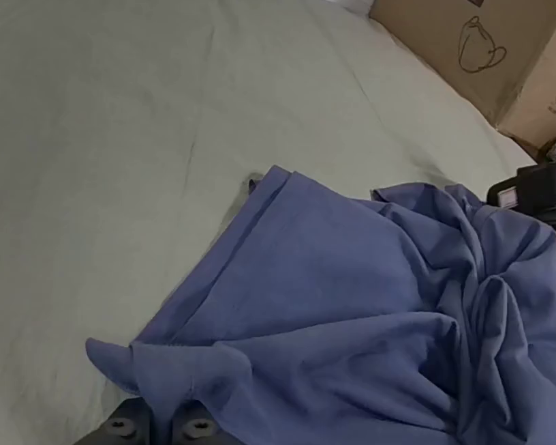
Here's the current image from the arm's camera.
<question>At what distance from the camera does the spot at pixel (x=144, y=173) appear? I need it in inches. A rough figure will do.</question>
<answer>10 inches</answer>
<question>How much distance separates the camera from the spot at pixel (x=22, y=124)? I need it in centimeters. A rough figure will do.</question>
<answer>25 centimeters</answer>
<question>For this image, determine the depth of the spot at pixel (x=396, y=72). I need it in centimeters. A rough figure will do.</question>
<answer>69 centimeters</answer>
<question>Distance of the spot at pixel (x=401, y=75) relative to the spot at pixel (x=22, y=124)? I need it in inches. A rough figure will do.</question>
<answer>26 inches</answer>
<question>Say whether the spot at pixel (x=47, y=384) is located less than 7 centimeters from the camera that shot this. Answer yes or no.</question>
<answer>no</answer>
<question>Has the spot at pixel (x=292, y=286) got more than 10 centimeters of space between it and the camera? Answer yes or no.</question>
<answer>yes</answer>
